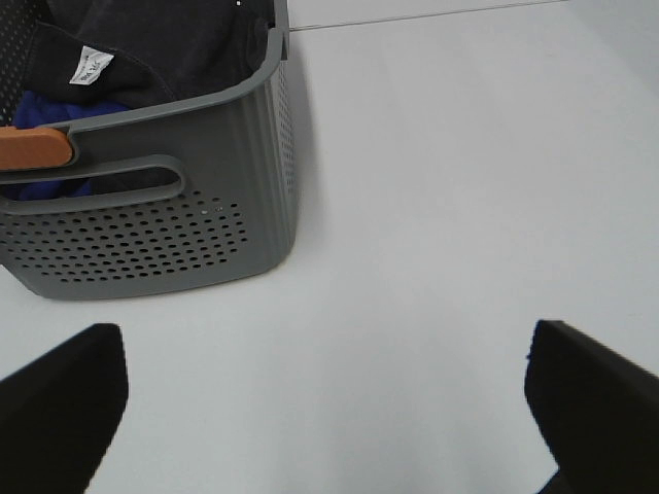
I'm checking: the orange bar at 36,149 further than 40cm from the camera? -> no
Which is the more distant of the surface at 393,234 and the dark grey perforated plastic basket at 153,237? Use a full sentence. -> Of the pair the surface at 393,234 and the dark grey perforated plastic basket at 153,237, the one farther out is the surface at 393,234.
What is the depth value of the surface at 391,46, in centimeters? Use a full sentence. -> Seen from the camera, the surface at 391,46 lies at a depth of 65.5cm.
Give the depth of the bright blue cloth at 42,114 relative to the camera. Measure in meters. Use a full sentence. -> Measured from the camera, the bright blue cloth at 42,114 is 0.456m away.
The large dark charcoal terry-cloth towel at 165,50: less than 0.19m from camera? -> no
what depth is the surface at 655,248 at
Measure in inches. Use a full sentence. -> The surface at 655,248 has a depth from the camera of 17.0in.
